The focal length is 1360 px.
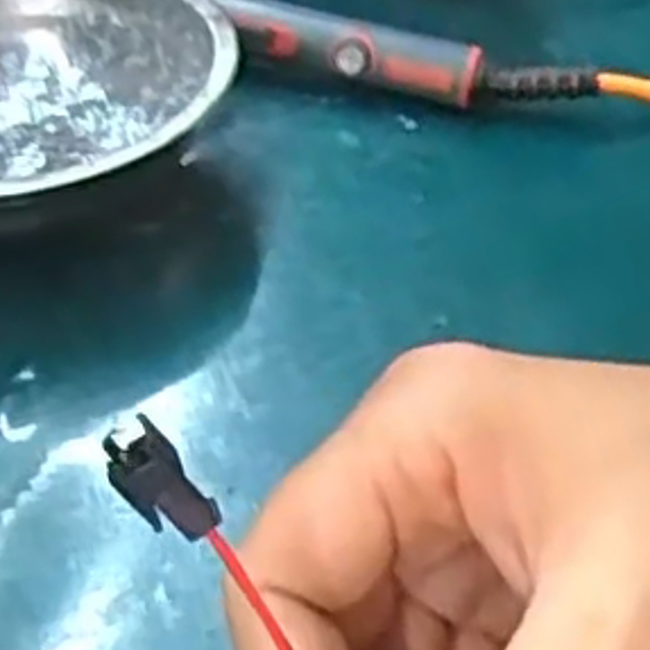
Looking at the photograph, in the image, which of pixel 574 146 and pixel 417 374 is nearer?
pixel 417 374

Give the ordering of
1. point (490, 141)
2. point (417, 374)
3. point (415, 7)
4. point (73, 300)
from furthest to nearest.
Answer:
point (415, 7), point (490, 141), point (73, 300), point (417, 374)

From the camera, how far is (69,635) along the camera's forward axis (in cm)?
27.1

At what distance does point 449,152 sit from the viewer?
1.341ft

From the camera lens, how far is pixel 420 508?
0.21 meters

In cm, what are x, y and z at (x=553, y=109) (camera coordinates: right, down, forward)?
(6.8, -6.4, 41.1)

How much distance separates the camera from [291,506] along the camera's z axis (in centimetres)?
21.9

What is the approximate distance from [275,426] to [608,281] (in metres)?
0.10

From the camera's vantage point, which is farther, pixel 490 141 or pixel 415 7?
pixel 415 7

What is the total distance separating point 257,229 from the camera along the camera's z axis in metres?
0.38

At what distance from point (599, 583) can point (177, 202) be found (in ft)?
0.69

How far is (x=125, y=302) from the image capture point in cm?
35.5

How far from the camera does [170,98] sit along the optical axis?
0.40 m

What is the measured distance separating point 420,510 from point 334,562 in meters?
0.02

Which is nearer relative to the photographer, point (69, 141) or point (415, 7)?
point (69, 141)

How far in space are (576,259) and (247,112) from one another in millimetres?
113

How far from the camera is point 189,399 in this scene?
0.33m

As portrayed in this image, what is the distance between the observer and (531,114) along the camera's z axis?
16.23 inches

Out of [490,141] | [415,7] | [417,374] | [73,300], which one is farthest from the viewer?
[415,7]

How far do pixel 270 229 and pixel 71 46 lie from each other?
3.83 inches

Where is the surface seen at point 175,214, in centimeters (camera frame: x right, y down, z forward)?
(-4.2, -3.1, 37.9)

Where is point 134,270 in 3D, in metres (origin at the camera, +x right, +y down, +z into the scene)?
(-0.051, -0.015, 0.366)

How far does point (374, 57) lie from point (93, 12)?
87 millimetres
